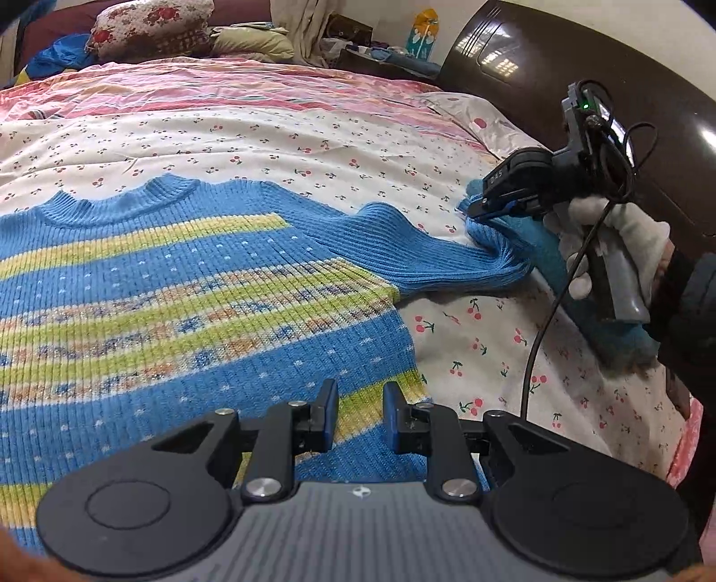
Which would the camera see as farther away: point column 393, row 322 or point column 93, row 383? point column 393, row 322
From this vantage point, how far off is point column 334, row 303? 8.2 in
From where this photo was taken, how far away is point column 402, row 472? 6.3 in
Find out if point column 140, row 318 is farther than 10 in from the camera no
